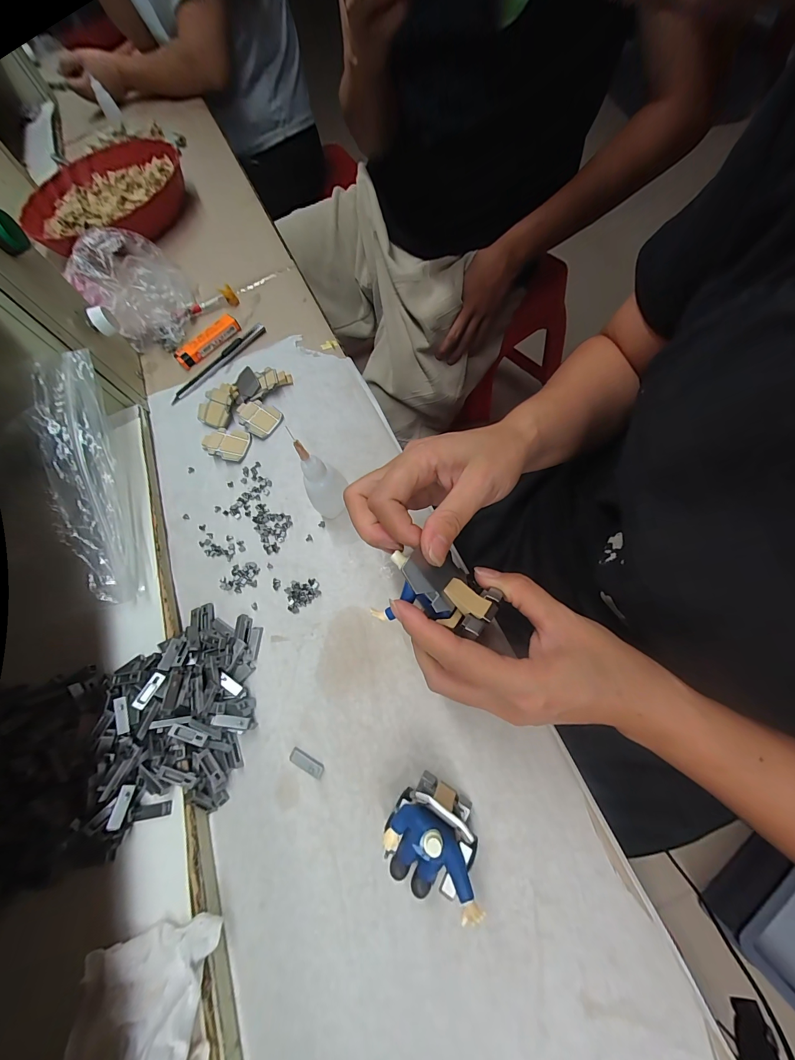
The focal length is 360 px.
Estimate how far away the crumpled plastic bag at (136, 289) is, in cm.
39.8
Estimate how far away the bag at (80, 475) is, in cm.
28.6
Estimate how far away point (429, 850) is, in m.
0.163
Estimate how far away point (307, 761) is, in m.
0.237
